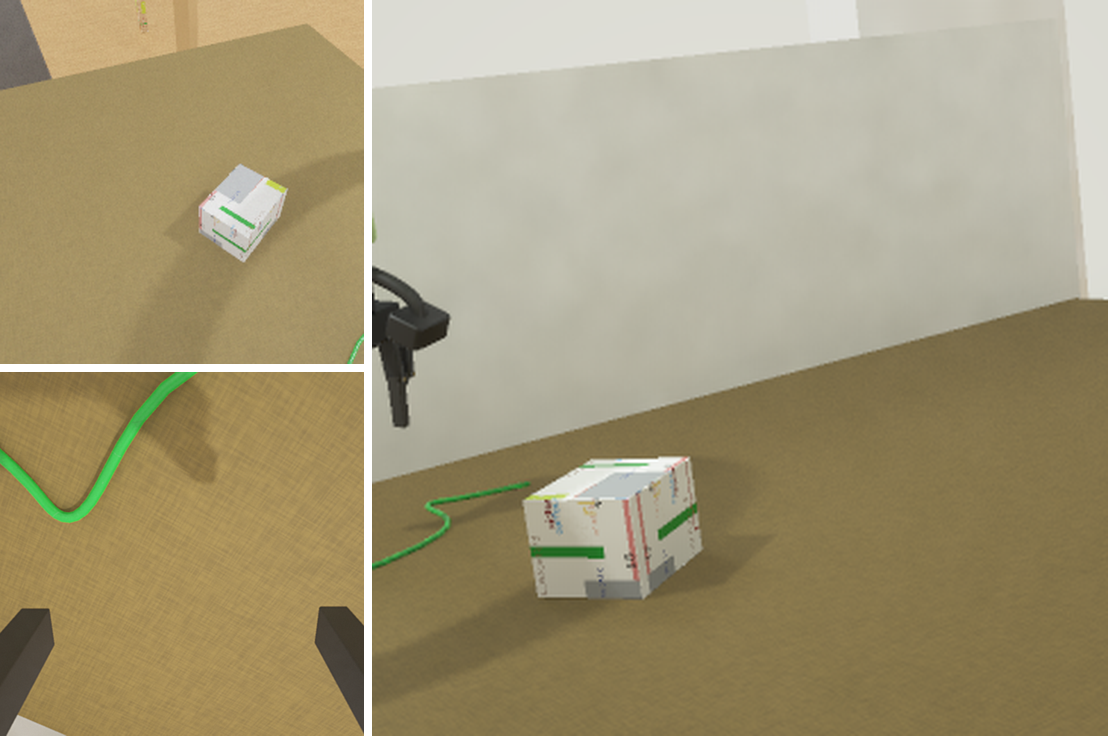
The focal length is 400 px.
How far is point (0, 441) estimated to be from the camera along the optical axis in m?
0.186

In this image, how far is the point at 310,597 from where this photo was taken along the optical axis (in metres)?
0.208

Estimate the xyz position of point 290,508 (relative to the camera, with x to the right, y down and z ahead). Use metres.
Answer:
(0.051, -0.021, 0.187)

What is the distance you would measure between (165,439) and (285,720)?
0.189 meters

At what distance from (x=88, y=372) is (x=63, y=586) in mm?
111

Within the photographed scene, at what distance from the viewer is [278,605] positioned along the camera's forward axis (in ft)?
0.697

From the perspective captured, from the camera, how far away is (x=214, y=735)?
26.7 centimetres

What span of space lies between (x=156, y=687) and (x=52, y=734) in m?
0.089

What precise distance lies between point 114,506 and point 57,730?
0.179 meters

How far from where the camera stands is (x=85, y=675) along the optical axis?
253 mm

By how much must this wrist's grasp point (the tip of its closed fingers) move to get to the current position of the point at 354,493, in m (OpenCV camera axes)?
(0.077, -0.050, 0.058)

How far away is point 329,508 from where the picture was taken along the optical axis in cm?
18.4

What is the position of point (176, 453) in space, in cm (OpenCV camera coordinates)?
(-0.3, -4.5, 18.0)

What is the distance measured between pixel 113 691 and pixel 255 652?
96 millimetres

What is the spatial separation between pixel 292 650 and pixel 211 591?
0.060 metres

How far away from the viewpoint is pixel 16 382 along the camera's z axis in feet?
0.568

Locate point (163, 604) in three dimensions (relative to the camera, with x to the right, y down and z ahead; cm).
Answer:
(-1.0, 2.8, 22.1)

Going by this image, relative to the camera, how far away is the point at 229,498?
0.188 m

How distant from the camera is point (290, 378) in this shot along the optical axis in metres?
0.161
